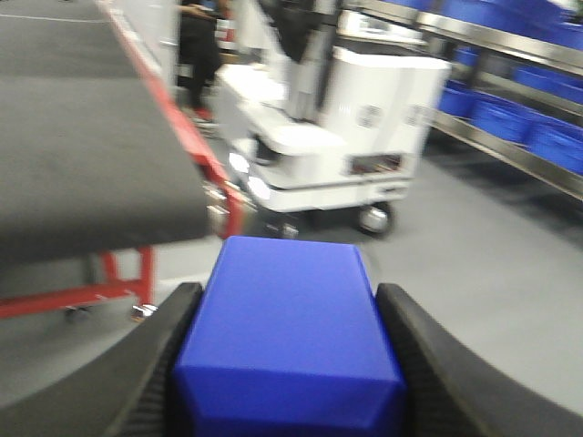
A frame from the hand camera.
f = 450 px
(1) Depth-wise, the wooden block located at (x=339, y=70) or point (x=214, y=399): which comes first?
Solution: I don't see any wooden block in this image.
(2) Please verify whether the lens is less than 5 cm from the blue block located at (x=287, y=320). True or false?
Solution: False
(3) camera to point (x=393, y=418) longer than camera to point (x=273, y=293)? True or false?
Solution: False
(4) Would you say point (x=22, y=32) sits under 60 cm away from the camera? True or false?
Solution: False
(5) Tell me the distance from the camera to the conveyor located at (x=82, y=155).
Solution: That's 71.9 cm.
